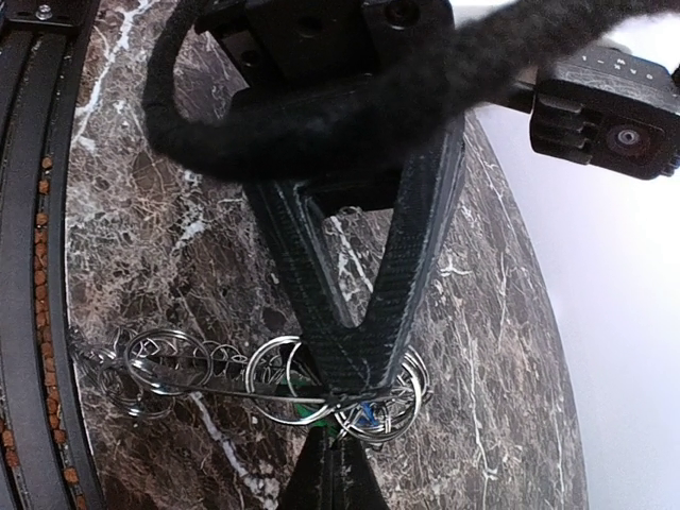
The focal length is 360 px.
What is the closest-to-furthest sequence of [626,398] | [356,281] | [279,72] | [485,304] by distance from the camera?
[279,72]
[356,281]
[485,304]
[626,398]

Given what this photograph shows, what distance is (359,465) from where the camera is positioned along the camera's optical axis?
0.071m

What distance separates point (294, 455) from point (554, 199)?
2.170 ft

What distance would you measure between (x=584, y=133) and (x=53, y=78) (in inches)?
11.80

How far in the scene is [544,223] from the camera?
634mm

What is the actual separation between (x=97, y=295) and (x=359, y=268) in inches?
7.98

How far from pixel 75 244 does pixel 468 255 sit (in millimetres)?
410

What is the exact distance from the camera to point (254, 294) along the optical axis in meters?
0.234

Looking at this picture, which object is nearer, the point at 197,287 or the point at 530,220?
the point at 197,287

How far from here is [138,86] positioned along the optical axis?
22.8 cm

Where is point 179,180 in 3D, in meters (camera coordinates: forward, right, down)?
(0.227, -0.101, -0.051)

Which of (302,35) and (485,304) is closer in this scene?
(302,35)

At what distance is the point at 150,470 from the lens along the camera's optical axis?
0.501ft

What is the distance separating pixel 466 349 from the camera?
0.362 m

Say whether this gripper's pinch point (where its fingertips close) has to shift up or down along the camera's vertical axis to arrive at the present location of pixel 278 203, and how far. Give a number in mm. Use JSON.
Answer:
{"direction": "up", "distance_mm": 65}

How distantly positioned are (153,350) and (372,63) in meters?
0.176

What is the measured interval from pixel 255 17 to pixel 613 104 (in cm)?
9.6

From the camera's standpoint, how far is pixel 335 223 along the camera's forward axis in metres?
0.305

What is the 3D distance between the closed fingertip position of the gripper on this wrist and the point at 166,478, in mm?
127

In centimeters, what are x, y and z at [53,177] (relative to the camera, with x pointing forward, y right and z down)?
(17.2, -16.5, -4.7)

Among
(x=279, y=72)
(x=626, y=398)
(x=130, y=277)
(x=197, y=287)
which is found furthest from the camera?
(x=626, y=398)

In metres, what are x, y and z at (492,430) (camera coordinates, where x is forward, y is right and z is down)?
(0.344, 0.180, 0.193)

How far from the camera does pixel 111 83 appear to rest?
0.702ft

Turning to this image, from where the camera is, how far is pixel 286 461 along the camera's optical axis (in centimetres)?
20.2

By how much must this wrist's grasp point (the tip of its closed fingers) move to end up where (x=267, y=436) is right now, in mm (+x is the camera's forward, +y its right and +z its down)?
(108, -39, 58)

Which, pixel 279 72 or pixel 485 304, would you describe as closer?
pixel 279 72

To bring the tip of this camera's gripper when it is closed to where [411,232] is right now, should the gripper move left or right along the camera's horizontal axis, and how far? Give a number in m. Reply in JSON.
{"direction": "right", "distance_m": 0.018}
